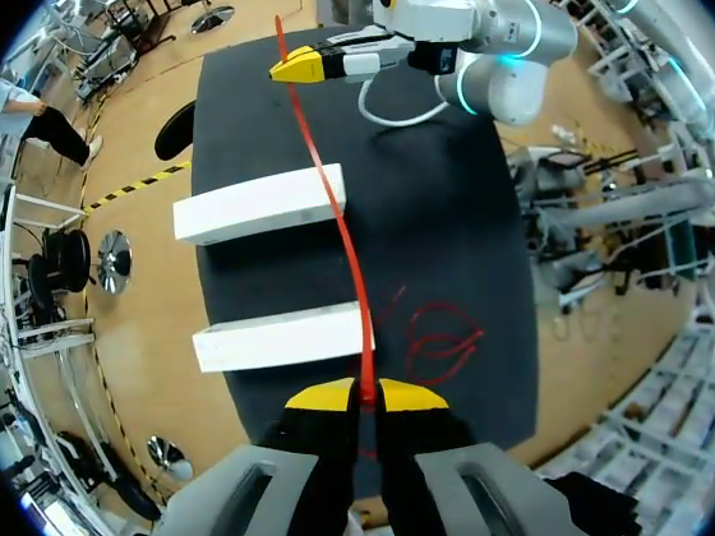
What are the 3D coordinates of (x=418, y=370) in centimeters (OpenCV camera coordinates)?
(11.8, 20.4, 49.8)

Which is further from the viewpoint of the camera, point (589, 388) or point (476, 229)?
point (589, 388)

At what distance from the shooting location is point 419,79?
50.9cm

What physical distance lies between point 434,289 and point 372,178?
245 millimetres

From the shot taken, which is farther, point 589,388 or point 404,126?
point 589,388

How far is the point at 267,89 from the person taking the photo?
48.0 centimetres

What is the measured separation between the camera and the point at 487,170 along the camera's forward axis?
520 mm

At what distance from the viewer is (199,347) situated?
355 mm

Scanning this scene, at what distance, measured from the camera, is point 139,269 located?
1.179 metres

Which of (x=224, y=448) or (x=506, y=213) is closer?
(x=506, y=213)

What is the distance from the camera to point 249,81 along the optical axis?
1.562ft

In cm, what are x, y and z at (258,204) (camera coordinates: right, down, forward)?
(-14.5, -9.1, 36.9)

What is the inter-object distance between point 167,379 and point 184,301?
1.641ft

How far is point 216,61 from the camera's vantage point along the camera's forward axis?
46.8cm

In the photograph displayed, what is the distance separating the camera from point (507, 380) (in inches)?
20.21

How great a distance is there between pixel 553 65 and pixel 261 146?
2.777 meters

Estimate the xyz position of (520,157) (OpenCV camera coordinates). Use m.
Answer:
(0.798, -0.548, 1.082)

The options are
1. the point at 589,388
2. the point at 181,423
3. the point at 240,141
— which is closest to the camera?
the point at 240,141

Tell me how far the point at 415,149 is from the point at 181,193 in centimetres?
130.3

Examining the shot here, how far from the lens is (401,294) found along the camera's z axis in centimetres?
49.9

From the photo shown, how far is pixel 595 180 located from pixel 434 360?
209.7 cm

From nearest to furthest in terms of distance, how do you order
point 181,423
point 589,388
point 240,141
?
point 240,141 → point 181,423 → point 589,388

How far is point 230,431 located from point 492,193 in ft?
5.413
